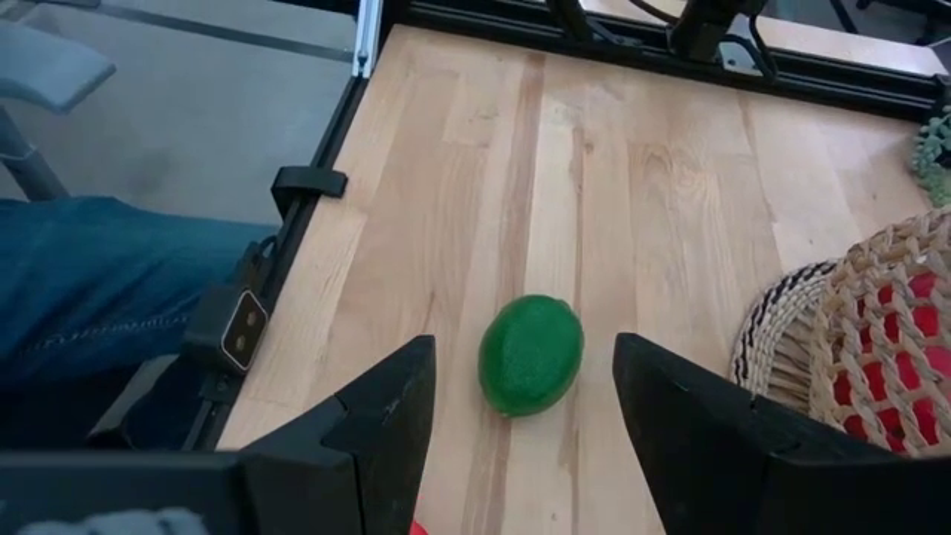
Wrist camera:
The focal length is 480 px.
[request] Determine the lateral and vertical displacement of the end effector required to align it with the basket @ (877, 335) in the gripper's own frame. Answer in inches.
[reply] 7.9 right, 2.6 down
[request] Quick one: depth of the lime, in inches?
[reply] 12.0
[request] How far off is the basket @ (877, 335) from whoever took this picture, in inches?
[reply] 10.0
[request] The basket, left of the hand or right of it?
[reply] right
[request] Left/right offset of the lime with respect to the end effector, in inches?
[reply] 0.9 right
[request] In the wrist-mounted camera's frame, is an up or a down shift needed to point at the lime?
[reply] down
